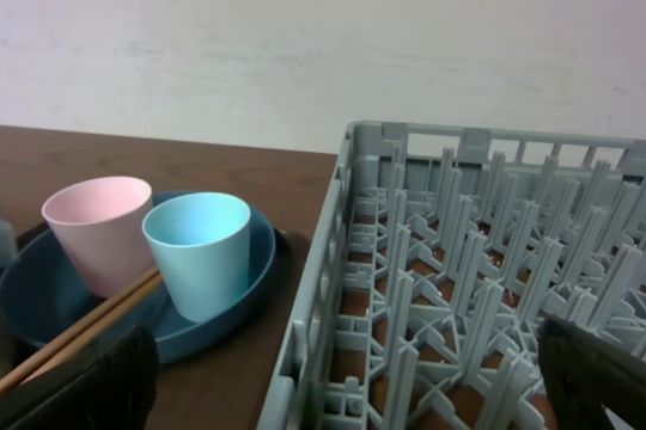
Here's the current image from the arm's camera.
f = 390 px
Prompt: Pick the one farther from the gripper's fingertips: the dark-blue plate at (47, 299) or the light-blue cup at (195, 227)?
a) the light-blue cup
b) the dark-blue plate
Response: b)

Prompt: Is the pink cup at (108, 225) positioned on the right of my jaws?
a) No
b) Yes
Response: a)

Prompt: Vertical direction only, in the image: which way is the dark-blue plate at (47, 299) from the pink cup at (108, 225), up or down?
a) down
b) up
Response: a)

